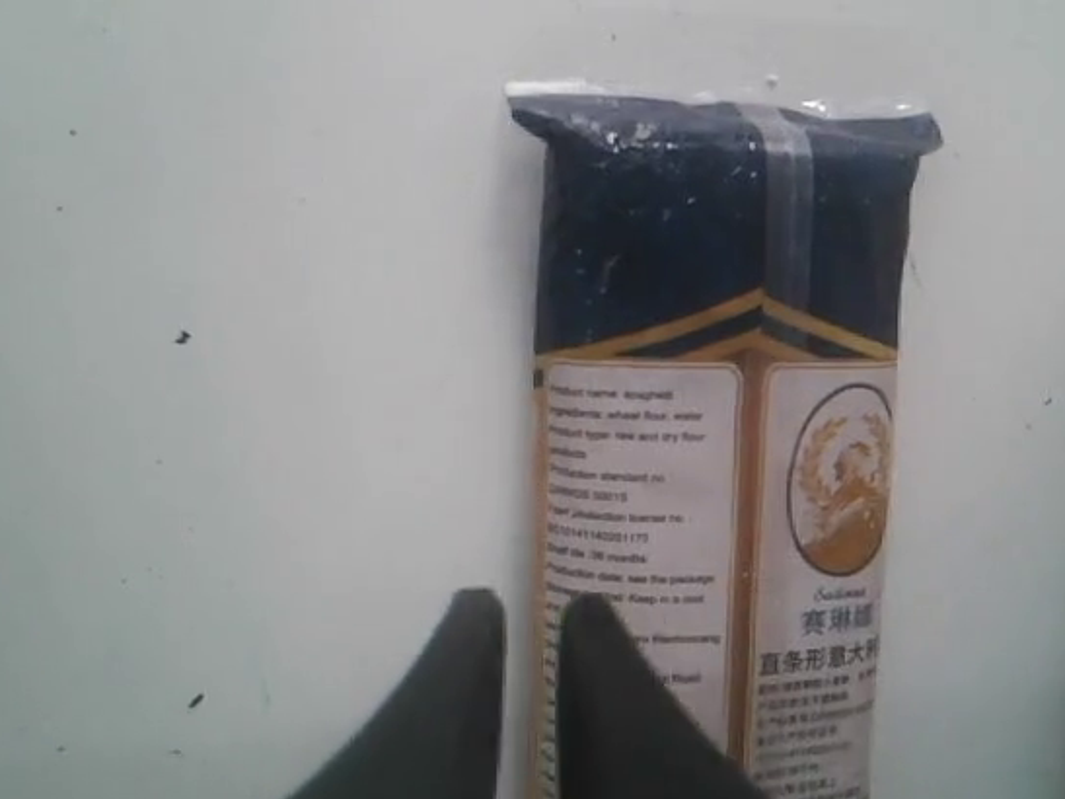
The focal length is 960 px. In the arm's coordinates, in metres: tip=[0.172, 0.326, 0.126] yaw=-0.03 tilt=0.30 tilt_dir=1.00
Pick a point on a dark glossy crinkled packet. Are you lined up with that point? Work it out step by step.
Dark glossy crinkled packet: pixel (723, 248)
Where the gripper would land: (454, 511)
Offset right in the image: about 0.052 m
Offset up in the image: about 0.061 m
Image right, in the arm's axes = (cos(yaw), sin(yaw)) = (cos(-0.03), sin(-0.03)) = (1.000, -0.030)
Image up, in the arm's axes = (-sin(yaw), cos(yaw)) = (0.030, 1.000)
Move = offset right * image right + offset up * image up = 0.052 * (1.000, -0.030) + 0.061 * (0.030, 1.000) = (0.054, 0.059) m
Goal = tip + move = (0.172, 0.326) + (0.054, 0.059) = (0.226, 0.385) m
Length of the move = sqrt(0.054^2 + 0.059^2) = 0.080 m
Lined up (within 0.02 m)? 0.080 >= 0.02, so no
